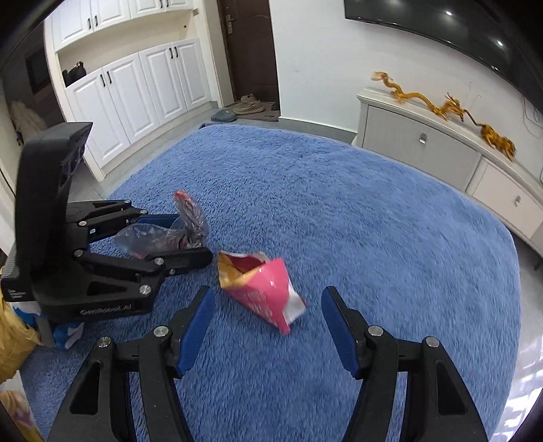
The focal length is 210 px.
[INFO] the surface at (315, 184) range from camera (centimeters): 21.6
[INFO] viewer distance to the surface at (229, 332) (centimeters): 13.3
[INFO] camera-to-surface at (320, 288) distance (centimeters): 14.6
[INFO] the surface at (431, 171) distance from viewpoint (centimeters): 73.3
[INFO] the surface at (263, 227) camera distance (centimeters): 18.9
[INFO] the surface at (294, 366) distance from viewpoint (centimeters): 11.5
